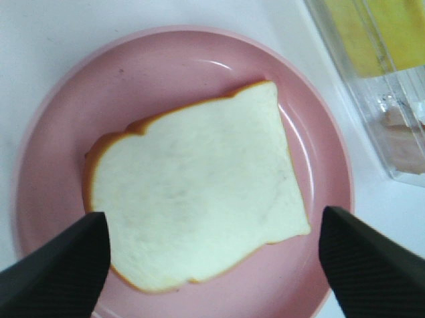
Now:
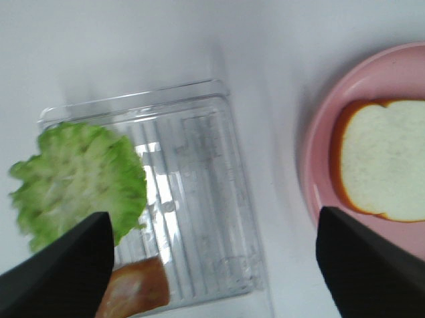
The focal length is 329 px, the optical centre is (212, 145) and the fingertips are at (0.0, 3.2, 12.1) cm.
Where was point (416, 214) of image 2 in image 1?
[233, 257]
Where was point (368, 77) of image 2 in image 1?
[94, 101]
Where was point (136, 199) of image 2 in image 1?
out of view
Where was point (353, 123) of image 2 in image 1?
[100, 179]
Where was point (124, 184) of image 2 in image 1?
out of view
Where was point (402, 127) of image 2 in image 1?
[175, 154]
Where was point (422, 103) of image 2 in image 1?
[191, 110]
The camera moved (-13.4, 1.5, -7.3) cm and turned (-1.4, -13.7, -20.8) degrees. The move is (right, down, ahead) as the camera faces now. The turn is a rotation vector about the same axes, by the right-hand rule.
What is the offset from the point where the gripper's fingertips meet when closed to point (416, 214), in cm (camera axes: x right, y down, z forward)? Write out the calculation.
Match in image 1: (233, 257)
Lens distortion: small
With the camera's turn undone = (233, 257) rotated by (1.4, 13.7, 20.8) degrees = (271, 266)
Parallax in x = 271 - 416 = -145 px
Pixels from centre = 271 - 212 = 59 px
Depth = (focal length × move right - pixels from centre × move ahead) / parallax = (329 × (-13.4) - 59 × (-7.3)) / (-145) = (-4408.6 - (-430.7)) / (-145) = -3977.9 / (-145) = 27.4 cm
Right of the camera ≈ 16.7 cm
Down from the camera ≈ 5.6 cm
Offset = (right, down, depth) - fingertips = (16.7, 5.6, 27.4) - (0.0, 3.2, 12.1) = (16.7, 2.4, 15.3) cm
Between the fingers? no
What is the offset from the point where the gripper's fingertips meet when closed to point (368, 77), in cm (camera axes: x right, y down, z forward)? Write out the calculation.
Match in image 1: (94, 101)
Lens distortion: small
With the camera's turn undone = (94, 101) rotated by (1.4, 13.7, 20.8) degrees = (199, 72)
Parallax in x = 199 - 368 = -169 px
Pixels from centre = 199 - 212 = -13 px
Depth = (focal length × move right - pixels from centre × move ahead) / parallax = (329 × (-13.4) - (-13) × (-7.3)) / (-169) = (-4408.6 - 94.9) / (-169) = -4503.5 / (-169) = 26.6 cm
Right of the camera ≈ 12.4 cm
Down from the camera ≈ -5.5 cm
Offset = (right, down, depth) - fingertips = (12.4, -5.5, 26.6) - (0.0, 3.2, 12.1) = (12.4, -8.7, 14.5) cm
Between the fingers? no
